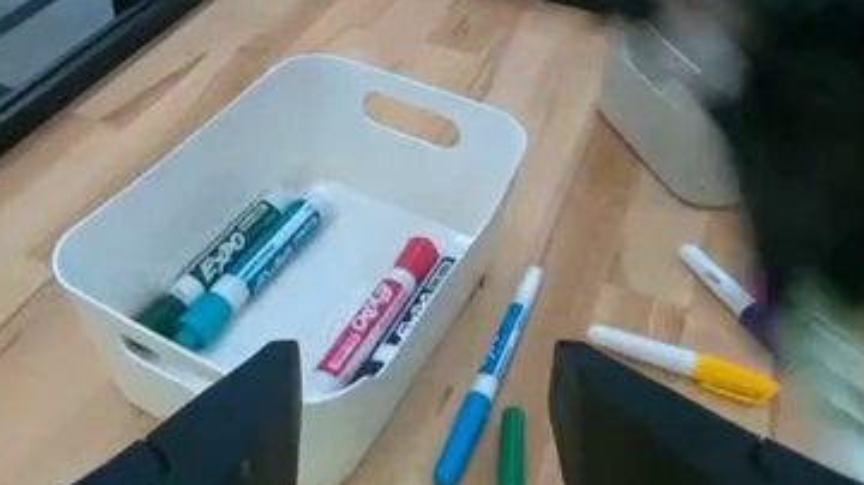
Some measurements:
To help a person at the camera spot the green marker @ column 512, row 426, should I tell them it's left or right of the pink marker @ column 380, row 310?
right
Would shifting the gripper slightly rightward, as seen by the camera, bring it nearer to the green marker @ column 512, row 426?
yes
